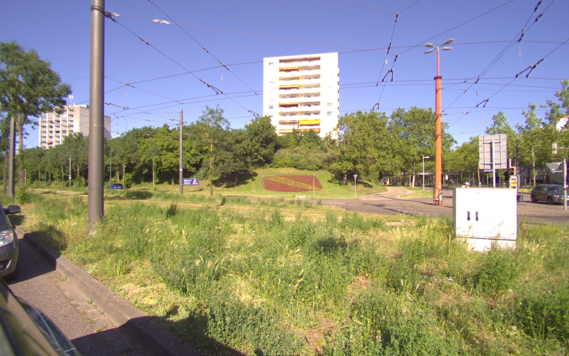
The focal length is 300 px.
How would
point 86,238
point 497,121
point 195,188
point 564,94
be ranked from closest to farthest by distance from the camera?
point 86,238 → point 564,94 → point 195,188 → point 497,121

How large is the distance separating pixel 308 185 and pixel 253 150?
1271 centimetres

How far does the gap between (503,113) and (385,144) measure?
892 inches

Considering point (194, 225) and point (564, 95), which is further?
point (564, 95)

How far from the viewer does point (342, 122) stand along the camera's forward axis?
4643cm

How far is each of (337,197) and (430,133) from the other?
4347cm

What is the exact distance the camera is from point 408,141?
7686cm

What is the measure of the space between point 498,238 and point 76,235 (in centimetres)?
909

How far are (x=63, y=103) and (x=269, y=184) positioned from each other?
33.0 metres

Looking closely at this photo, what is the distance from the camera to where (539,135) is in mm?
43058

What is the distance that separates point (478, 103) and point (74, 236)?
17.2 metres

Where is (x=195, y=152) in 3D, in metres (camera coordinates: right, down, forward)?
(-15.72, -4.45, 55.04)

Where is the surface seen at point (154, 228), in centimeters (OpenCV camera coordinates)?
(-366, 146, 862)

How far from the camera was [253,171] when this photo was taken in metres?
54.2

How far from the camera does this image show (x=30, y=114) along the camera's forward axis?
608 inches

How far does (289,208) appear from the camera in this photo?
17.7 metres

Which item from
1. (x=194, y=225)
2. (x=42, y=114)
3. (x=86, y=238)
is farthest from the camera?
(x=42, y=114)

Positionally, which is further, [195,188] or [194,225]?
[195,188]

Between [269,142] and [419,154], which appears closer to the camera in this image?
[269,142]

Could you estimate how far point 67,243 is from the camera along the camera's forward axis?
6.33 metres

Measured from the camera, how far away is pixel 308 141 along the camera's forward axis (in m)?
62.0

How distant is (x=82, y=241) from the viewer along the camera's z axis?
6.44m

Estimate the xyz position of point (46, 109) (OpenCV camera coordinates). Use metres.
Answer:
(-11.81, -3.30, 14.98)
